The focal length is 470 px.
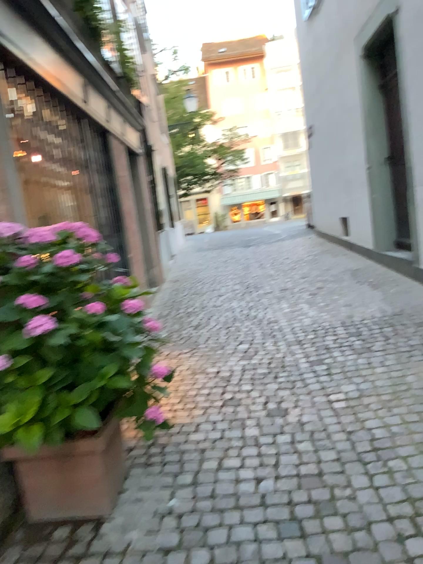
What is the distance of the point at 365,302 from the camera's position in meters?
4.92

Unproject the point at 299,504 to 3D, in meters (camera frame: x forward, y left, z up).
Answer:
(2.03, -0.38, -0.98)

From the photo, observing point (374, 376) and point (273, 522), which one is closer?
point (273, 522)

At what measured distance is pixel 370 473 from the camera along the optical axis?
2170 millimetres

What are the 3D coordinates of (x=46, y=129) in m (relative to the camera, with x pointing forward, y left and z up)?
(3.39, 1.18, 1.05)

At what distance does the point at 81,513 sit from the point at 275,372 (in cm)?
184

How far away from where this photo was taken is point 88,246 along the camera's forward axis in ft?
7.82

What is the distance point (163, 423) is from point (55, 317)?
1.31m

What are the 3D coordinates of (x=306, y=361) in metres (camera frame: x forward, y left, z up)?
(3.65, -0.74, -0.66)

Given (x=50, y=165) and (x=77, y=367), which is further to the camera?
(x=50, y=165)

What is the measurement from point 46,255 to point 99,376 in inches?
21.8

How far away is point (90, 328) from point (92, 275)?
35 centimetres

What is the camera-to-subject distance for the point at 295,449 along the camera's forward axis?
2465 mm

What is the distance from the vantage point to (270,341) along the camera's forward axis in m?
4.22

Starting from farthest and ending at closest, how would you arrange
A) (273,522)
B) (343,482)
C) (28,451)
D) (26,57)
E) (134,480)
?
(26,57) → (134,480) → (343,482) → (273,522) → (28,451)

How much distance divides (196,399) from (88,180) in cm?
234

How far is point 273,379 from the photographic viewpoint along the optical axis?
11.2ft

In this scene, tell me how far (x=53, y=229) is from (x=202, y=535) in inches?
58.9

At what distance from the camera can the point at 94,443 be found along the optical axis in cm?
205

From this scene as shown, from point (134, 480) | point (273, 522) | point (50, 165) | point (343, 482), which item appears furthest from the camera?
point (50, 165)

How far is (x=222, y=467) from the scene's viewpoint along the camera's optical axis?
238cm

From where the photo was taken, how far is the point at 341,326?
14.2ft
